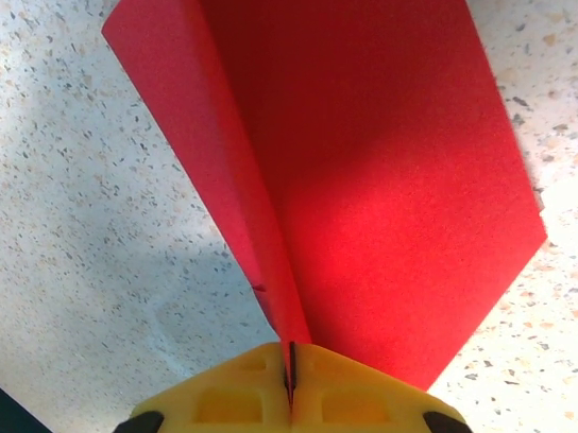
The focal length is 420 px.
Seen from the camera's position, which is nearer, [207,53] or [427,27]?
[427,27]

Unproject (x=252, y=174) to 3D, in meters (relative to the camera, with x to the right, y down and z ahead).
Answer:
(-0.011, -0.013, 0.127)

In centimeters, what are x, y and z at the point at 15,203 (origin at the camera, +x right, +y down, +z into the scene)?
(-14.4, -0.7, 21.6)

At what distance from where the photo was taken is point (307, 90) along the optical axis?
0.105 meters

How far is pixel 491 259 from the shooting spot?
0.362ft

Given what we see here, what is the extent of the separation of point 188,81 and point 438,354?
11.7 centimetres

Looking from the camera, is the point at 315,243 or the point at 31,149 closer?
the point at 315,243

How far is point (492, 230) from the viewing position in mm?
106

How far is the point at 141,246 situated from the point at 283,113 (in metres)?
0.107

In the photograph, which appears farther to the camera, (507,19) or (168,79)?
(168,79)

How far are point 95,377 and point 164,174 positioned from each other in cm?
25.7

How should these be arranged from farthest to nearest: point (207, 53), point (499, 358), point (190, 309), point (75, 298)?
point (75, 298) → point (190, 309) → point (499, 358) → point (207, 53)

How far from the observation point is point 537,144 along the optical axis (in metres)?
0.091

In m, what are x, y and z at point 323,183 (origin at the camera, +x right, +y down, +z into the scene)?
(0.010, -0.009, 0.117)

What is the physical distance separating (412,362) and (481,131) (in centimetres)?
8.4

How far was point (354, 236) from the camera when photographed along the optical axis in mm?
122

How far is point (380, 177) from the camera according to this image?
0.358ft

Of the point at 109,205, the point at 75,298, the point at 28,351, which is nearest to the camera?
the point at 109,205

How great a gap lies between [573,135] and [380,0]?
1.94 inches

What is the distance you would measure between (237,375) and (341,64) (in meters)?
0.072

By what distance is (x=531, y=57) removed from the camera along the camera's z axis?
0.082 m

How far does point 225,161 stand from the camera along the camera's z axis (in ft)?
0.428

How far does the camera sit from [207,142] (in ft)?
0.426
